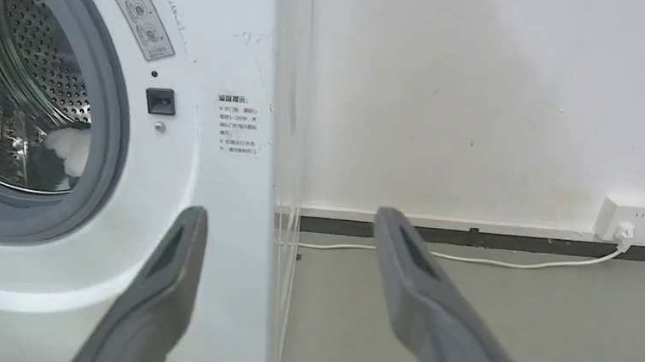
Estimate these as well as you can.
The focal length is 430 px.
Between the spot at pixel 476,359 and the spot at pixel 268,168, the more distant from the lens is the spot at pixel 268,168.
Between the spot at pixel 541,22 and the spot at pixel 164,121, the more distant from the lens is the spot at pixel 541,22.
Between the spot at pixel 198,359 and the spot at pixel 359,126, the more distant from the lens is the spot at pixel 359,126.
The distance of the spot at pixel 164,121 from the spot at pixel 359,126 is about 582 mm.
